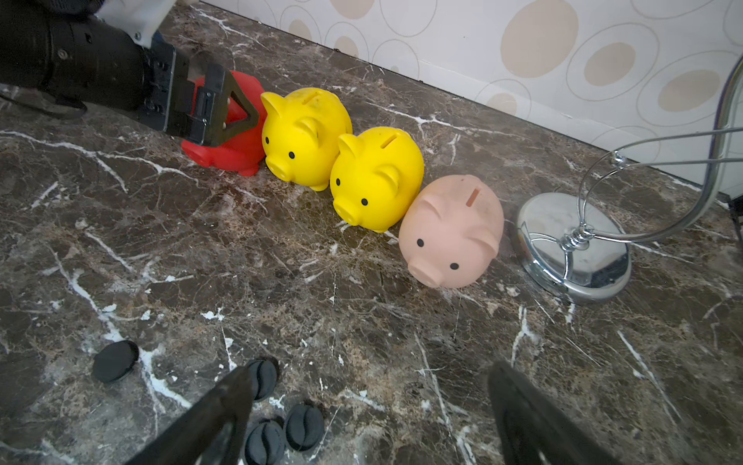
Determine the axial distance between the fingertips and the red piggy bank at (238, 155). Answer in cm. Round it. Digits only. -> 27
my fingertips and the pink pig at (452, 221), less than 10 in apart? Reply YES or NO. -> YES.
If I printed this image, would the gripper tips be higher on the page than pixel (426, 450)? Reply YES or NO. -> YES.
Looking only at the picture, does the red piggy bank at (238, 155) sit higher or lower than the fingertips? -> Higher.
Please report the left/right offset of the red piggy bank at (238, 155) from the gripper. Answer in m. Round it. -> 0.17 to the left
